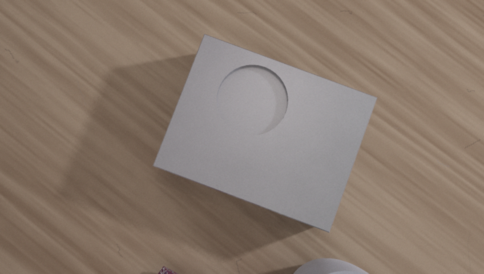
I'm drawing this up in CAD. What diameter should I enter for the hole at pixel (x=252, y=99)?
4 centimetres.
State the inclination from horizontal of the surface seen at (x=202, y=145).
0 deg.
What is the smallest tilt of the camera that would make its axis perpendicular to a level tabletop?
5 deg.
